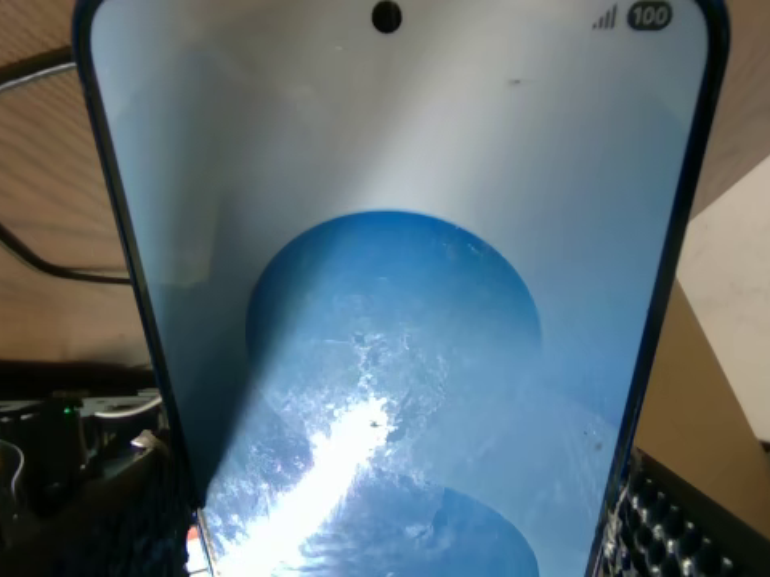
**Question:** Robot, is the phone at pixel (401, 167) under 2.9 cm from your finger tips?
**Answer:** No

